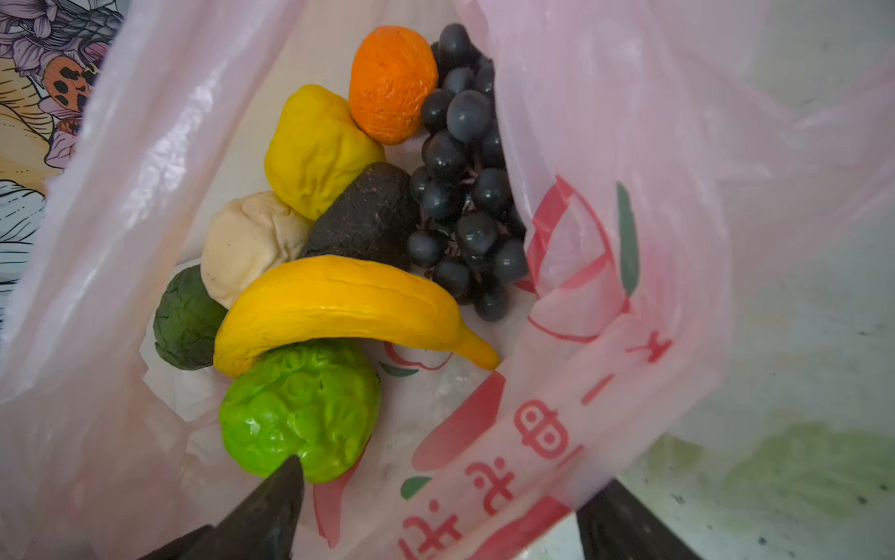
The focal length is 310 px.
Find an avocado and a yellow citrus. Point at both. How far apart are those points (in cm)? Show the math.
Avocado: at (368, 218), depth ≈ 15.9 cm
Yellow citrus: at (317, 150), depth ≈ 17.3 cm
Difference in the image plane ≈ 4.9 cm
Depth difference = 17.3 − 15.9 = 1.4 cm
Distance = √(difference in the image plane² + depth difference²) = √(4.9² + 1.4²) = 5.1 cm
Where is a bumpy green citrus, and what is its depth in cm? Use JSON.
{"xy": [299, 407], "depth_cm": 13.4}
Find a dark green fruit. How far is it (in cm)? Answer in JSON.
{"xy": [187, 320], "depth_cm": 19.7}
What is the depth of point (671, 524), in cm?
12.6
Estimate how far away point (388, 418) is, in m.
0.182
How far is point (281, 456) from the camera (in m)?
0.133
